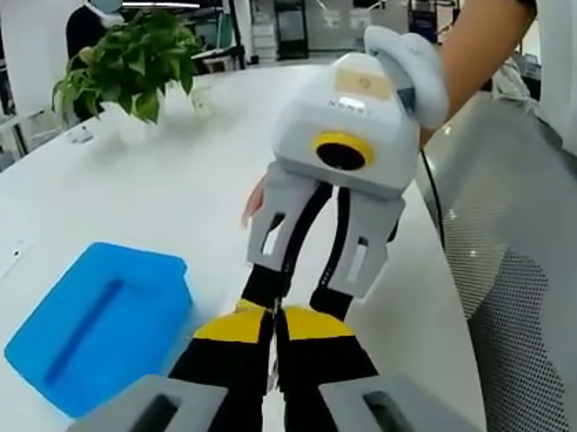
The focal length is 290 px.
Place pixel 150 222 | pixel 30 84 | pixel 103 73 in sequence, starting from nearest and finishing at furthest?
pixel 150 222
pixel 103 73
pixel 30 84

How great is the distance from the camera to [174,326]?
0.227m

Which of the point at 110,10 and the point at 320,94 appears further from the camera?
the point at 110,10

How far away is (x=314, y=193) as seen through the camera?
17.0 centimetres

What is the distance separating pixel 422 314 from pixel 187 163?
0.477 metres

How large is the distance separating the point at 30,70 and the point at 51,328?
313.1 centimetres

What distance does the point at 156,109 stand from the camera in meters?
0.570

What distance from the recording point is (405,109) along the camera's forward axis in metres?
0.120

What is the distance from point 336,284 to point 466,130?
303 millimetres

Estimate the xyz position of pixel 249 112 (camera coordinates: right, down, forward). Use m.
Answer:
(-0.109, -0.296, 0.787)

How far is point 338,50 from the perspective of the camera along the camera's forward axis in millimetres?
5112

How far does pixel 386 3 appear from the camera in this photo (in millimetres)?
4486

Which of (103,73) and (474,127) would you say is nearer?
(474,127)

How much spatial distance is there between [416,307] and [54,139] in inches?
48.81

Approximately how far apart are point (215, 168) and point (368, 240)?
0.396 m

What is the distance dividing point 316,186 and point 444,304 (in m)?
0.180

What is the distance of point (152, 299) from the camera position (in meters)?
0.264

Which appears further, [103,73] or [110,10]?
[110,10]

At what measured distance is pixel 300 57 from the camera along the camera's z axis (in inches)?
207.16

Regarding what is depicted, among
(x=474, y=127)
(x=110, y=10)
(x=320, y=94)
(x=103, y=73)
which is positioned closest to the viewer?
(x=320, y=94)

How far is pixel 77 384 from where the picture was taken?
172 mm

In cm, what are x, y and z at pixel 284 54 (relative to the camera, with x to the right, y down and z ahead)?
(-4.9, -328.2, 526.7)

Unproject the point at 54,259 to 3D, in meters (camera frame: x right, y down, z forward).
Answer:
(-0.322, 0.074, 0.306)
